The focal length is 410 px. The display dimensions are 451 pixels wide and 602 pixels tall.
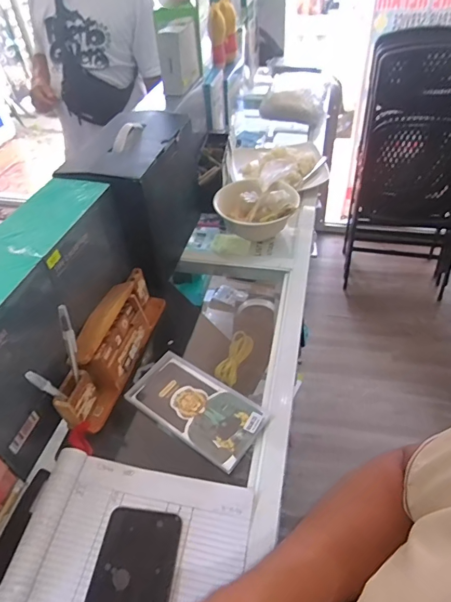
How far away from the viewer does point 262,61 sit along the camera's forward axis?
1.41 metres

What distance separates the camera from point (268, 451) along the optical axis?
1.601 ft

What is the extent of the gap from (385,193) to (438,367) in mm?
880

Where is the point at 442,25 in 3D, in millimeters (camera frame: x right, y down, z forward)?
(847, -1074, 1613)

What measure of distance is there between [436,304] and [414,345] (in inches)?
13.73

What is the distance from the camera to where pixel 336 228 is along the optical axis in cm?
248.1

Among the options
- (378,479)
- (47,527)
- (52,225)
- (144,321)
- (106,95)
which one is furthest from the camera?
(106,95)

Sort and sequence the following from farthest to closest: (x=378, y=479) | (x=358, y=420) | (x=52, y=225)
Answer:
(x=358, y=420) → (x=52, y=225) → (x=378, y=479)

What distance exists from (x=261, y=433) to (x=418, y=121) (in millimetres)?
1849

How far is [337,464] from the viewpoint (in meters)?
1.48

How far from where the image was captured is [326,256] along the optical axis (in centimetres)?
241.5

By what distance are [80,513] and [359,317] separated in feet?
6.04

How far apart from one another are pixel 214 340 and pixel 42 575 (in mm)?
515

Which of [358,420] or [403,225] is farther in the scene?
[403,225]

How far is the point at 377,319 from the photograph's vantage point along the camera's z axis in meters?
2.07

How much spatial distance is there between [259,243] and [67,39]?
1.08m

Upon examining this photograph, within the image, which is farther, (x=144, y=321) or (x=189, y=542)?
(x=144, y=321)

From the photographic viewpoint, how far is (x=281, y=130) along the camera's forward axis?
157.4 cm

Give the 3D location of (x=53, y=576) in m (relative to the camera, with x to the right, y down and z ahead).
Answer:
(-0.169, 0.270, 0.406)

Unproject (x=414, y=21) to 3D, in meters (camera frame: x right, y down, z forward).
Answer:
(0.737, -1.090, 1.612)

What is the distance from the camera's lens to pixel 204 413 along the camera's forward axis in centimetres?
51.9

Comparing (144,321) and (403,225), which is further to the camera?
(403,225)

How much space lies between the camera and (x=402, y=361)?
5.771 ft
